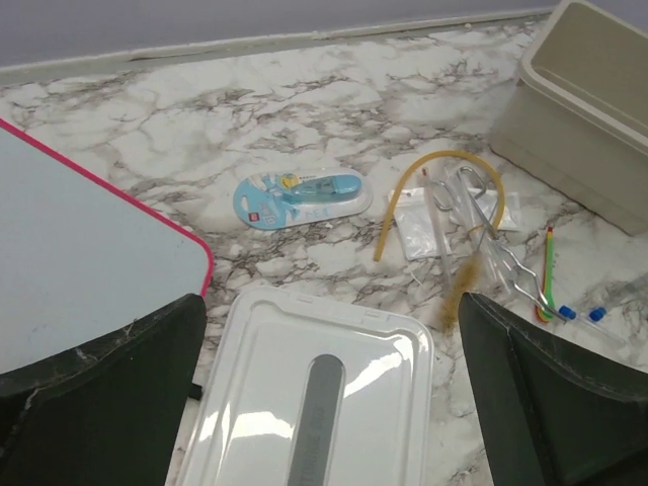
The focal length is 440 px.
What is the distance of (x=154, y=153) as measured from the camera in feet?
1.790

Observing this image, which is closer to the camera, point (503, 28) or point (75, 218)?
point (75, 218)

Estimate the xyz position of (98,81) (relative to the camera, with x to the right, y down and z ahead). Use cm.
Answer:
(-29.1, -21.0, 59.0)

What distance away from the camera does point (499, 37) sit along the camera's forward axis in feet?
2.460

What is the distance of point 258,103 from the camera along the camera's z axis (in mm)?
605

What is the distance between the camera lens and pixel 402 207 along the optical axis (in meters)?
0.548

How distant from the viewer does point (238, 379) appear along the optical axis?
1.374ft

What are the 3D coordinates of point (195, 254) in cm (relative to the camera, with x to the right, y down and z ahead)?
(-12.4, 1.1, 43.6)

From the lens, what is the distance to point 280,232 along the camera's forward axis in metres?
0.514

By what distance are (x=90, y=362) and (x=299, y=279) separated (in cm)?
39.9

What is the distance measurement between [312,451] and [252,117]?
1.358 feet

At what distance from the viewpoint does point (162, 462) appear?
0.381 feet

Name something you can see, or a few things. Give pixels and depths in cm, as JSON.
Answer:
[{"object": "tubing", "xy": [451, 154], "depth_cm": 60.1}]

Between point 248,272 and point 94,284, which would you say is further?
point 248,272

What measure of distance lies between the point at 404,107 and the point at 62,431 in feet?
2.052

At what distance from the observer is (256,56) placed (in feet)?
2.131

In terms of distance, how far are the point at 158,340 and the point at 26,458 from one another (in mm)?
46

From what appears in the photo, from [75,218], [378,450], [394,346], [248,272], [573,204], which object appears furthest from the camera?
[573,204]
